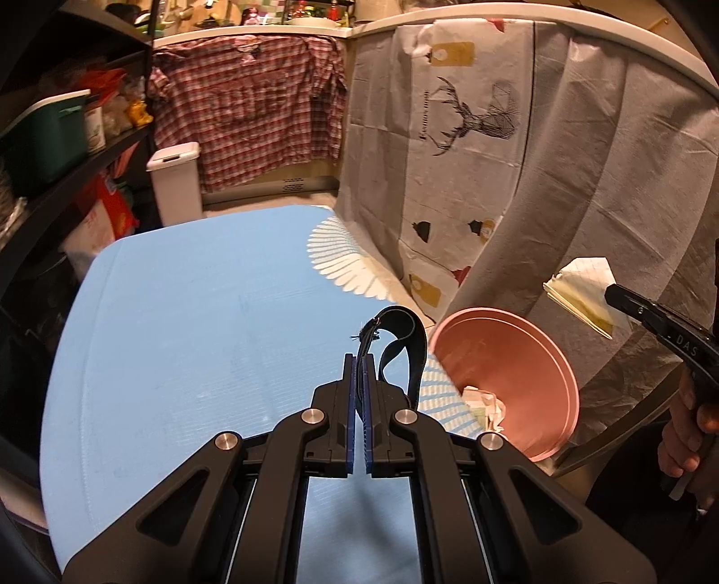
1. Tell me how far it is between the spot at pixel (195, 334) and the spot at pixel (417, 377).
Options: 244 mm | 159 mm
244 mm
2. which one is more distant the spot at pixel (170, 135) or the spot at pixel (195, 334)
Options: the spot at pixel (170, 135) | the spot at pixel (195, 334)
the spot at pixel (170, 135)
3. Roughly how far is the spot at pixel (321, 241) from the spot at pixel (167, 470) in the actual scene?
Options: 762 mm | 369 mm
369 mm
4. Estimate, in the real 3D scene, the distance from the spot at pixel (386, 89) to the spot at pixel (248, 346).
Options: 3160 mm | 6182 mm | 826 mm | 1615 mm
826 mm
5. From the camera, how far is the spot at pixel (386, 89)?
Options: 2489 mm | 1305 mm | 4750 mm | 684 mm
684 mm
6. Can you tell if the spot at pixel (417, 377) is more than 60 mm away from the camera?
Options: No | Yes
Yes
